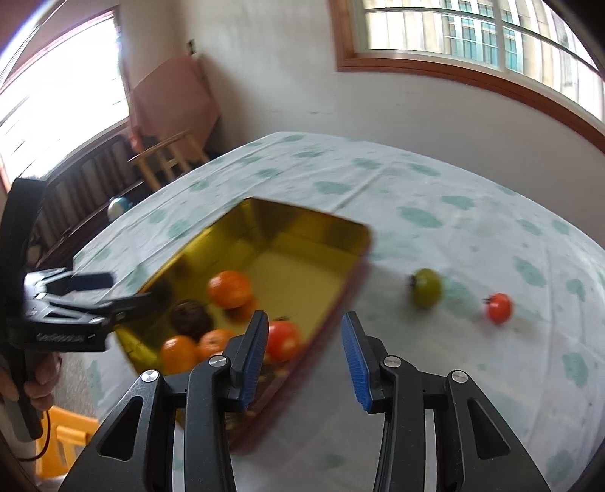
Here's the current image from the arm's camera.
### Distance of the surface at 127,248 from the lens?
It's roughly 13.4 inches from the lens.

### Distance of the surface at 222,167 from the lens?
It's roughly 21.3 inches from the lens.

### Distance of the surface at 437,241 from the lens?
It's roughly 10.4 inches from the lens.

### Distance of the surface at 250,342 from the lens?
It's roughly 3.6 inches from the lens.

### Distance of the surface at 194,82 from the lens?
It's roughly 62.4 inches from the lens.

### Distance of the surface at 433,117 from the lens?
It's roughly 27.9 inches from the lens.

